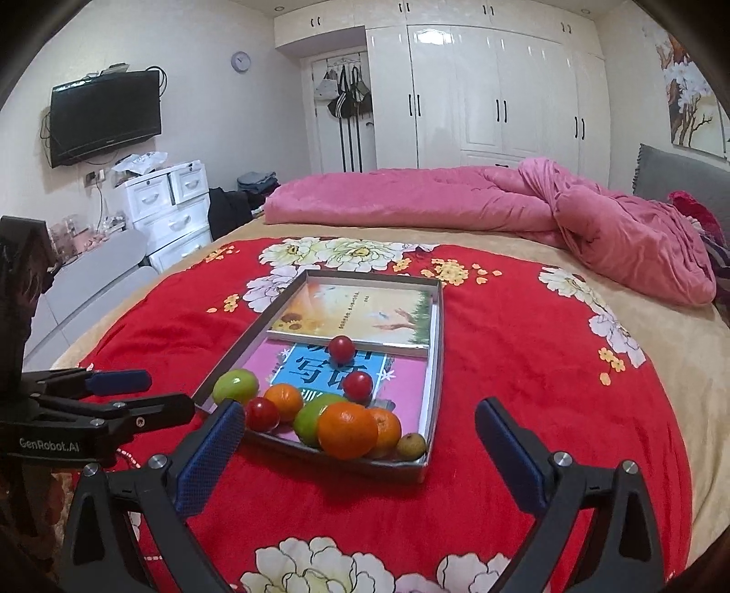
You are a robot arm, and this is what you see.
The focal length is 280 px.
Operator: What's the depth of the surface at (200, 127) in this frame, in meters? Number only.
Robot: 1.47
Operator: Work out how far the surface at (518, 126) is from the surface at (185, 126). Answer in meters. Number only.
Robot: 2.75
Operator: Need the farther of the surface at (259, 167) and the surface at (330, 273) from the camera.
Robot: surface at (259, 167)
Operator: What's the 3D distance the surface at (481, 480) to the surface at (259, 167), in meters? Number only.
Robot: 2.86
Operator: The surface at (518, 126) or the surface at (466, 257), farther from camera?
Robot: surface at (518, 126)
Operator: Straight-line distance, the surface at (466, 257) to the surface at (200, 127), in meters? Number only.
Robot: 2.17
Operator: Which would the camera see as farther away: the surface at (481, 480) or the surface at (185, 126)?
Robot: surface at (185, 126)
